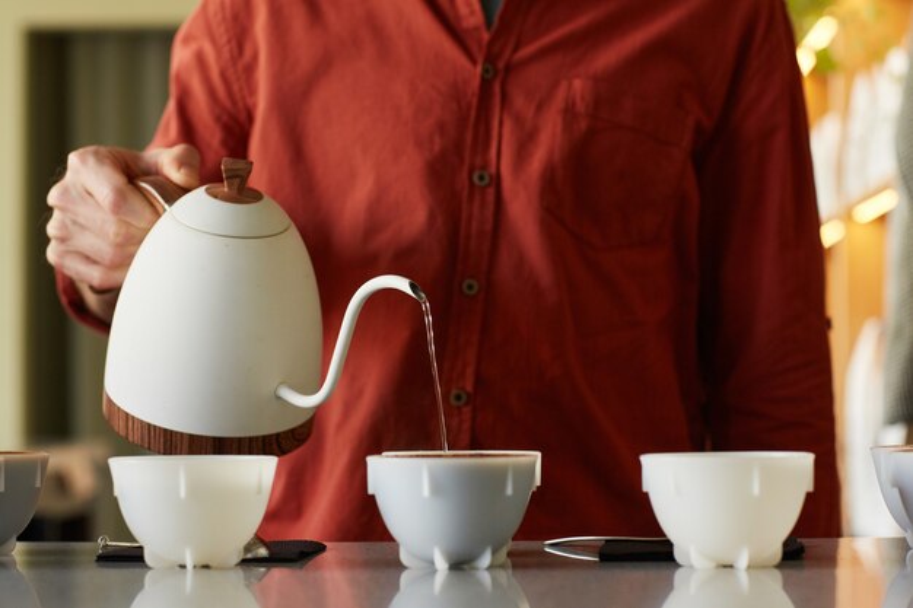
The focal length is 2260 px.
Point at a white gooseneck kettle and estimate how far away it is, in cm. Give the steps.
Location: (223, 325)
Endpoints: (203, 451), (247, 162)
Apparent size = √((247 − 203)² + (451 − 162)²) = 292 px
Physical size ≈ 20.5 cm
Depth = focal length × physical size / apparent size = 2260 × 20.5 / 292 = 158.7 cm
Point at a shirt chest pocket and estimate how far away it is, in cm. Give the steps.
Location: (617, 165)
Endpoints: (610, 248), (620, 88)
Apparent size = √((620 − 610)² + (248 − 88)²) = 160 px
Physical size ≈ 13.9 cm
Depth = focal length × physical size / apparent size = 2260 × 13.9 / 160 = 196.3 cm
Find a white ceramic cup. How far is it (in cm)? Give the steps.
Location: (452, 503)
Endpoints: (378, 506), (528, 500)
Apparent size = √((528 − 378)² + (506 − 500)²) = 150 px
Physical size ≈ 9.2 cm
Depth = focal length × physical size / apparent size = 2260 × 9.2 / 150 = 138.6 cm
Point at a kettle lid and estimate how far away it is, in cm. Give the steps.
Location: (232, 206)
Endpoints: (178, 200), (288, 216)
Apparent size = √((288 − 178)² + (216 − 200)²) = 111 px
Physical size ≈ 7.8 cm
Depth = focal length × physical size / apparent size = 2260 × 7.8 / 111 = 158.8 cm
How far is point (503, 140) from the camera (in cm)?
191.2
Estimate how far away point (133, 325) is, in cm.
160.0
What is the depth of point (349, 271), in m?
1.890
